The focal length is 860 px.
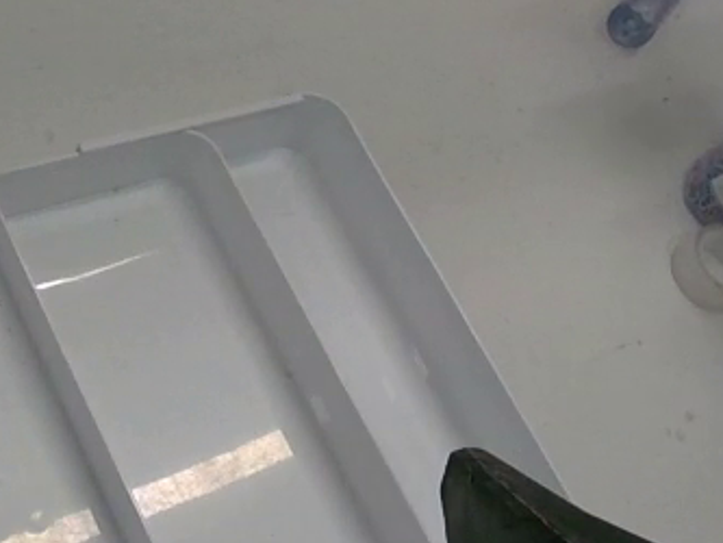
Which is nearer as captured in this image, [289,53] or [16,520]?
[16,520]

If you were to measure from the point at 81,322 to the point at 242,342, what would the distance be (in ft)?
0.24

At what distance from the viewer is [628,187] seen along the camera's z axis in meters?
0.56

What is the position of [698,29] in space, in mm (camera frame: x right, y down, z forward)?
(240, -173, 681)

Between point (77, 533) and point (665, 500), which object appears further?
point (665, 500)

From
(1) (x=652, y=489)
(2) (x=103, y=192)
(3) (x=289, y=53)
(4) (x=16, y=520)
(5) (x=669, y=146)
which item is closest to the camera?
(4) (x=16, y=520)

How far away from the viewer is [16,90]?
403 mm

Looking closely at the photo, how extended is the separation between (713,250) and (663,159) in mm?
77

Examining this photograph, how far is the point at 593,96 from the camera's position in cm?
59.0

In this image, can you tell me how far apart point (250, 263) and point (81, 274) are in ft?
0.25

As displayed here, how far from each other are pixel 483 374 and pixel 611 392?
0.366 ft

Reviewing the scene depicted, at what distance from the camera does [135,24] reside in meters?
0.46

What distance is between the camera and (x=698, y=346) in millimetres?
520

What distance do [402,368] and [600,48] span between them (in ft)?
1.02

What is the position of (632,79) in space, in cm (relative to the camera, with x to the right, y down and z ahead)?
(17.8, -12.6, 61.8)

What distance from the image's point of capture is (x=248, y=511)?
34.8cm

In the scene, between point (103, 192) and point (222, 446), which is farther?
point (103, 192)

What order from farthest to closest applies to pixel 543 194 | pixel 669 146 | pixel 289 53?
pixel 669 146 > pixel 543 194 > pixel 289 53

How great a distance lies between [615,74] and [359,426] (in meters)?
0.36

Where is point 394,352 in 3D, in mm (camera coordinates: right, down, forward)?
(15, 40, 421)

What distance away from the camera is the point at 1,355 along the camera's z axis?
0.33 metres

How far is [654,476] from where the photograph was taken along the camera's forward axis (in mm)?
459

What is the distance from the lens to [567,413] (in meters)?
0.45
